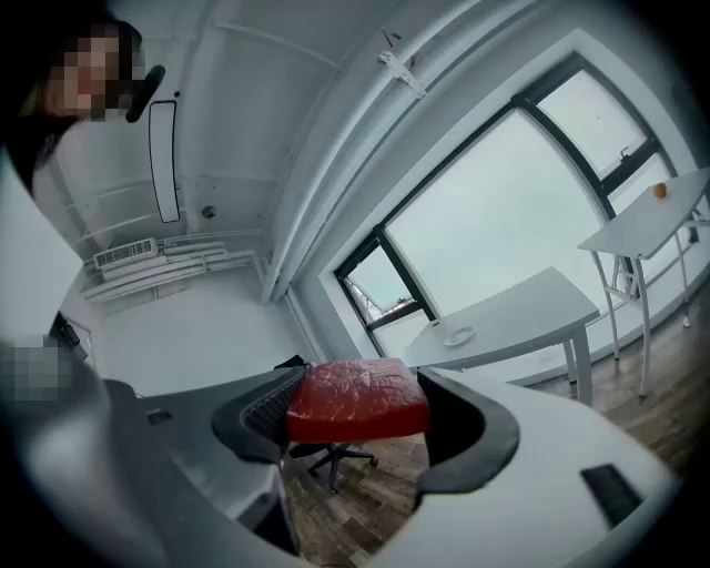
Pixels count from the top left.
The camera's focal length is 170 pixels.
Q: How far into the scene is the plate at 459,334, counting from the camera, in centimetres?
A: 70.3 centimetres or so.
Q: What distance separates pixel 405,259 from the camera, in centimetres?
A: Somewhere near 158.5 centimetres.
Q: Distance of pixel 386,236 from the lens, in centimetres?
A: About 161.1 centimetres.
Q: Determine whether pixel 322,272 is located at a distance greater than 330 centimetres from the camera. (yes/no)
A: No.
